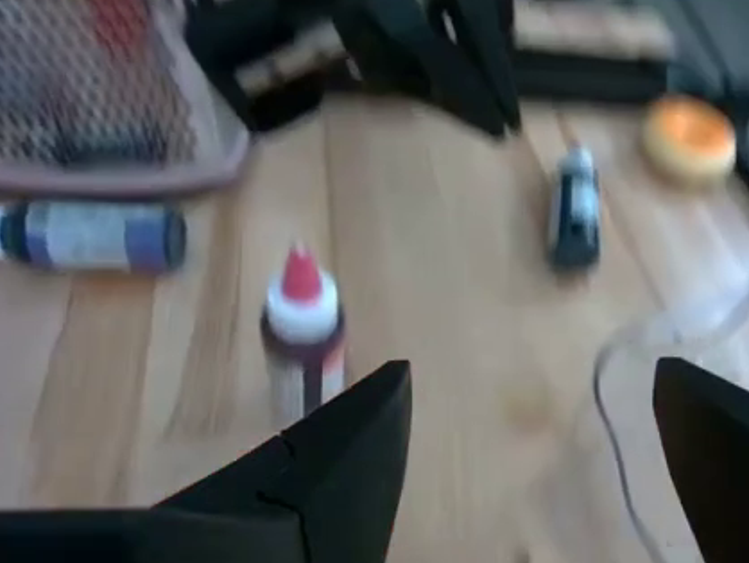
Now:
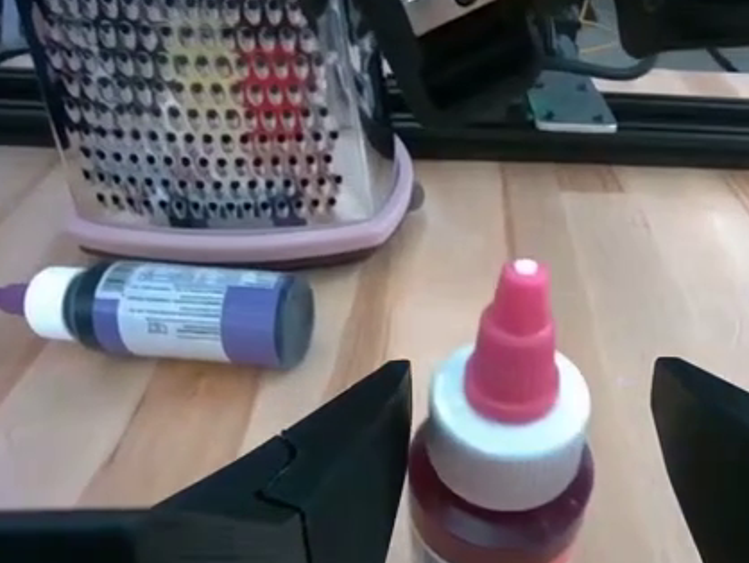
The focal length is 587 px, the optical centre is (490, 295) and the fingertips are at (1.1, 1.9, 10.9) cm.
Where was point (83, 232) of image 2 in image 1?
out of view
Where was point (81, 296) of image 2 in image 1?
[14, 232]
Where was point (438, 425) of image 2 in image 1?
[271, 308]
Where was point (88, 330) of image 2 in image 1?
[25, 256]
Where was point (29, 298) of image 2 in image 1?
out of view
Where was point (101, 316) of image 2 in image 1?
[34, 246]
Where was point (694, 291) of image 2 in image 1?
[453, 201]
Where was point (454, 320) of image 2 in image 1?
[288, 229]
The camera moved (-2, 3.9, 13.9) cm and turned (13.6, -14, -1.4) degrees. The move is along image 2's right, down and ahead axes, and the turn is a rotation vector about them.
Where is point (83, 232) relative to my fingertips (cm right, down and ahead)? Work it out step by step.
Match in image 1: out of view, so can't triangulate
Depth ≈ 25.0 cm
Right of the camera ≈ -17.6 cm
Down from the camera ≈ -2.7 cm
From the fingertips = (right, down, depth) - fingertips = (-17.6, -2.7, 25.0) - (1.1, 1.9, 10.9) = (-18.7, -4.6, 14.1) cm
If I closed now, would that point be between the fingertips? no
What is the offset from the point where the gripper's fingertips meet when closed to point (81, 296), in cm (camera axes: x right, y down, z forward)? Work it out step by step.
Match in image 1: (14, 232)
Lens distortion: small
Corrected for the turn = (14, 232) rotated by (-13.6, 14, 1.4) degrees = (215, 363)
Parallax in x = 215 - 81 = 134 px
Pixels from centre = 215 - 490 = -275 px
Depth = (focal length · move right - pixels from centre · move ahead) / parallax = (587 · (-2) - (-275) · 13.9) / 134 = (-1174 - (-3822.5)) / 134 = 2648.5 / 134 = 19.8 cm
Right of the camera ≈ -14.0 cm
Down from the camera ≈ 0.0 cm
From the fingertips = (right, down, depth) - fingertips = (-14.0, 0.0, 19.8) - (1.1, 1.9, 10.9) = (-15.1, -1.9, 8.9) cm
If I closed now, would that point be between the fingertips? no
